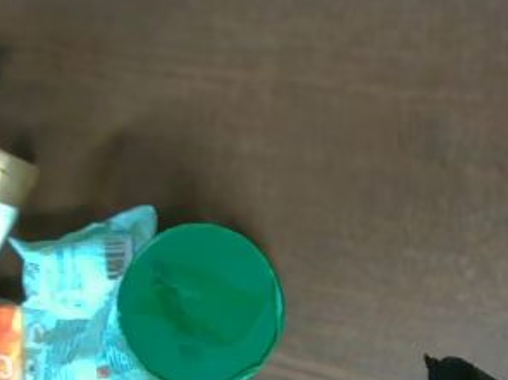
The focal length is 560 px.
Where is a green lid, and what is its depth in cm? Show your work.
Location: (198, 301)
Edge pixels: (143, 250), (259, 365)
Apparent size = √((259 - 143)² + (365 - 250)²) = 163 px
Actual size ≈ 6.4 cm
Depth = focal length · actual size / apparent size = 560 · 6.4 / 163 = 22.0 cm
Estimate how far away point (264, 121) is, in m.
0.317
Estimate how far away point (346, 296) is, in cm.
29.1
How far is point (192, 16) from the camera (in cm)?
33.8
